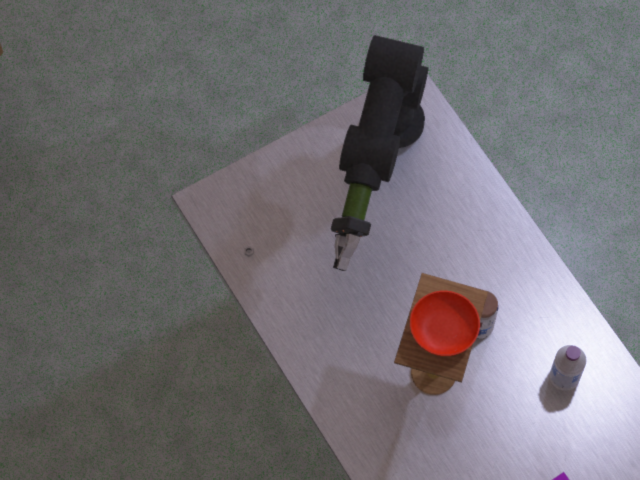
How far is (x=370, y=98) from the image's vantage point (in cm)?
357.9

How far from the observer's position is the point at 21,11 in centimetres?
492.4

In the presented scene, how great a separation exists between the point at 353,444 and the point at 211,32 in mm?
1625

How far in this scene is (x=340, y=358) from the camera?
3.765 metres

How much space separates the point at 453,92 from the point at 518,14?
1.040 feet

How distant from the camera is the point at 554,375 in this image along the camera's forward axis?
12.128ft

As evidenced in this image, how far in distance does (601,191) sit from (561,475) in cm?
127.1

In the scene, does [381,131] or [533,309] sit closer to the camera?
[381,131]

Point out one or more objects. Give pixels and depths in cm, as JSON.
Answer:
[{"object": "bottle", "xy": [567, 367], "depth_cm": 363.5}]

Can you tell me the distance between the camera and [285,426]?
440.8 cm

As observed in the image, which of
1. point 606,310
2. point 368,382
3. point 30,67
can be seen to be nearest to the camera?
point 368,382

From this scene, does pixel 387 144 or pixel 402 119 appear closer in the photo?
pixel 387 144

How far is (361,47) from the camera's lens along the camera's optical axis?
15.985 feet

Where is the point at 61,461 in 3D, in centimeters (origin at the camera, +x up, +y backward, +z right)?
(-55.7, -437.1, -65.0)

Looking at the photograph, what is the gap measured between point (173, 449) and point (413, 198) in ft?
3.172

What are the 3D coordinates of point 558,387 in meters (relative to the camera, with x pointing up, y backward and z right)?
(-0.316, -3.728, 0.512)

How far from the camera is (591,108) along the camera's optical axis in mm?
4789

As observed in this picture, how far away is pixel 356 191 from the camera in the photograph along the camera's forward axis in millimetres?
3576
